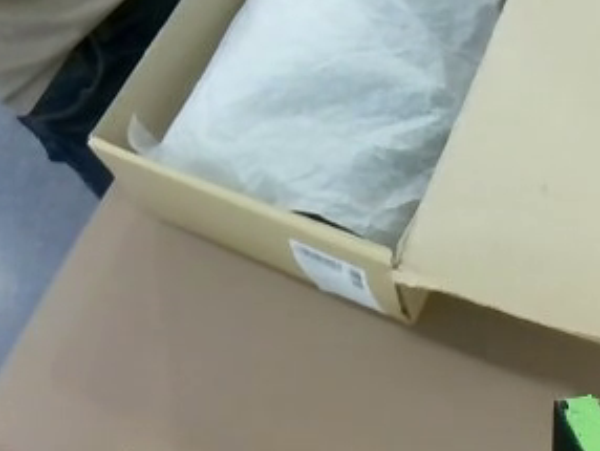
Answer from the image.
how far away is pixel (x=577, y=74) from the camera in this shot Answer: 413 mm
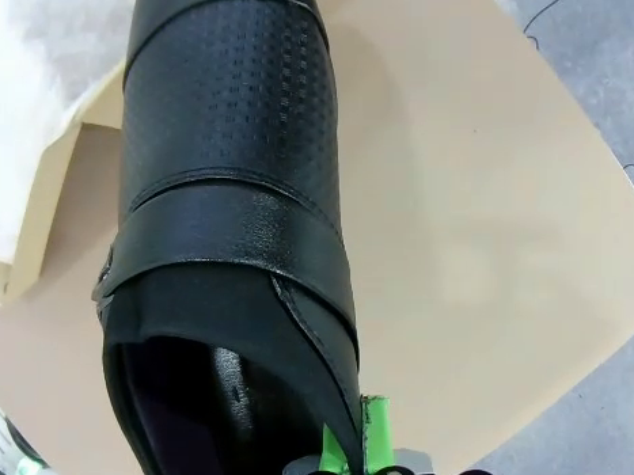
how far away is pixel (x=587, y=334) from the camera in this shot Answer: 358 mm
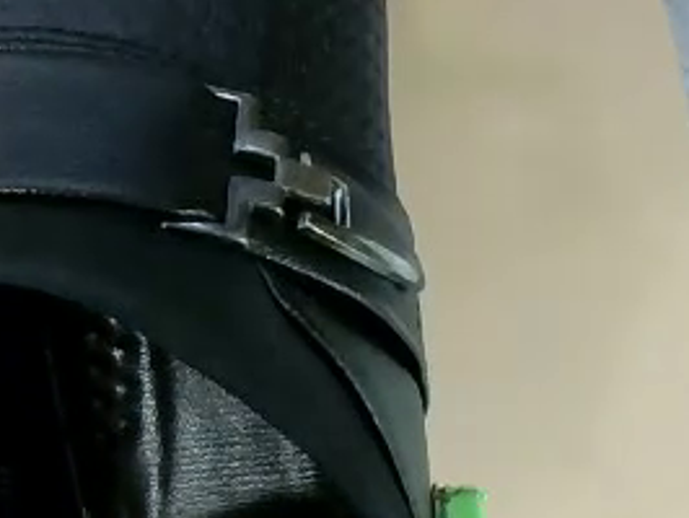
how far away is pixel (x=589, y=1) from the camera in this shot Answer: 387 mm
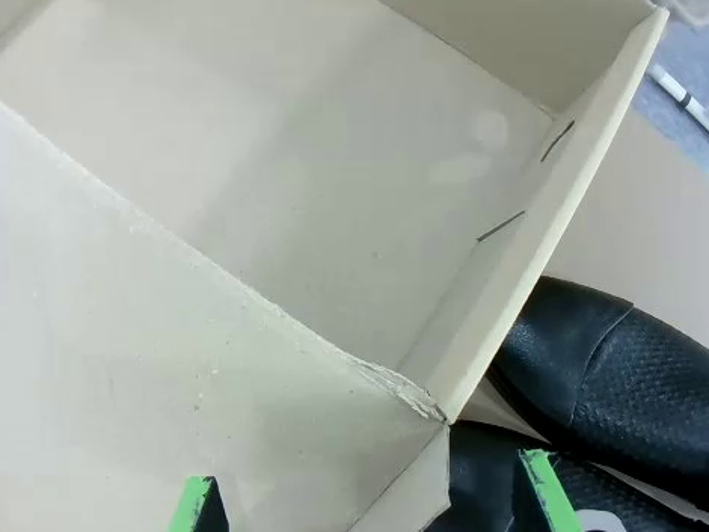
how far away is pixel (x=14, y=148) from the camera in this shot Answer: 151 mm
